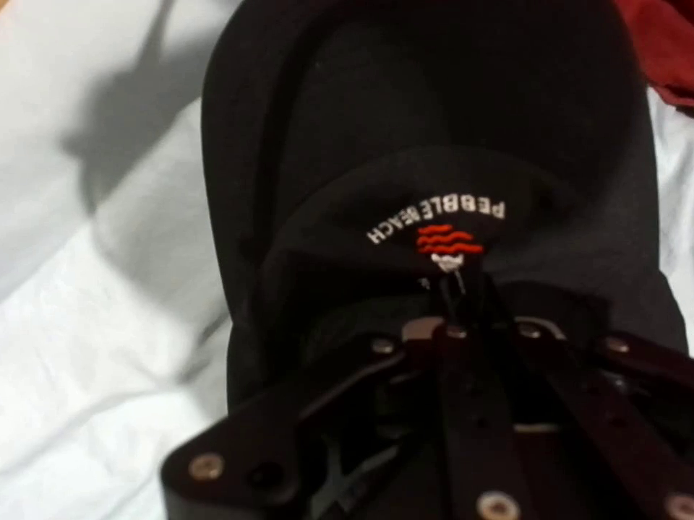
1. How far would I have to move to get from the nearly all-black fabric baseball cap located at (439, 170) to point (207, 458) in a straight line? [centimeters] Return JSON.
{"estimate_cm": 9}
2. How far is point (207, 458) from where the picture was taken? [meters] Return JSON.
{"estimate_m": 0.09}
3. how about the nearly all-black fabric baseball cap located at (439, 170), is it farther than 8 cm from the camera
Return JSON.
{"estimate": true}
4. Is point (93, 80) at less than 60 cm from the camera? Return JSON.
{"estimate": true}
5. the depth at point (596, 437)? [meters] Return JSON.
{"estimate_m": 0.08}
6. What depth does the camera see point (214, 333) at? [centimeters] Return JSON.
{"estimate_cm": 31}
